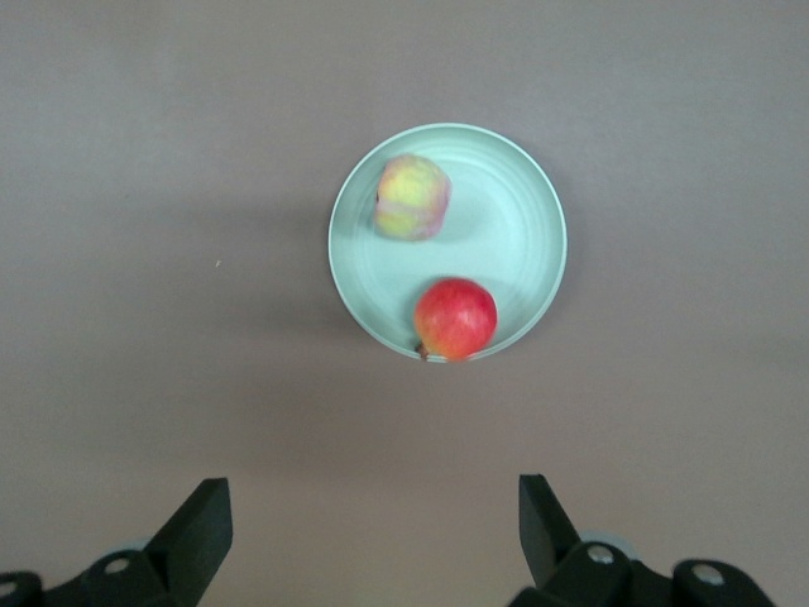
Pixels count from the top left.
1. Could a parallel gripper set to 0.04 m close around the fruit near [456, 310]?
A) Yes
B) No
B
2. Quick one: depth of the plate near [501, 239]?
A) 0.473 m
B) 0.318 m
A
